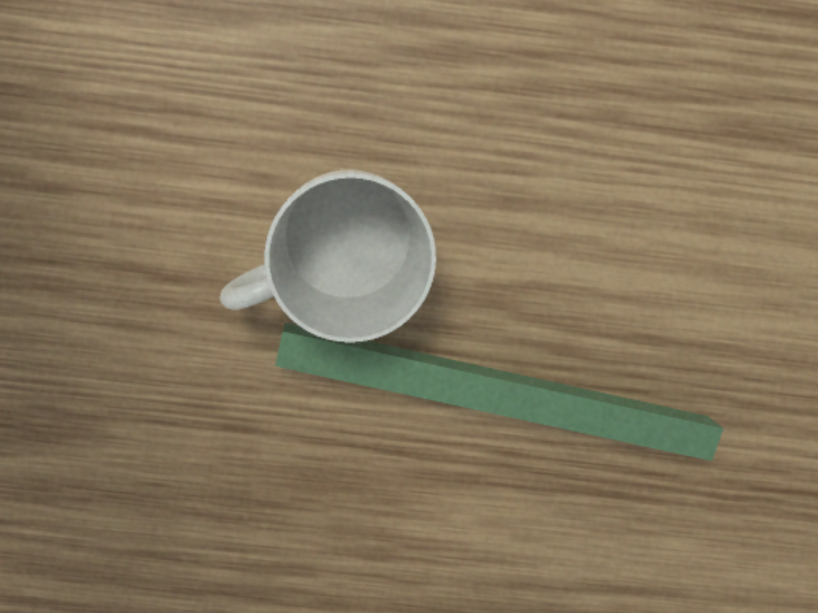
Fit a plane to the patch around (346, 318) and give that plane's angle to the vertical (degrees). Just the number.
3

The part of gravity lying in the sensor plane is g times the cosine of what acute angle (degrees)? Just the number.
75

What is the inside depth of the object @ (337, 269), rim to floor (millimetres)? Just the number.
65

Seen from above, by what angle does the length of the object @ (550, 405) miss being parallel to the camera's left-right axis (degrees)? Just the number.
14

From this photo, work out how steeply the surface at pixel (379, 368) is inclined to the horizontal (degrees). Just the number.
0

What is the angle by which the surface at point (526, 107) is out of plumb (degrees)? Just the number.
90

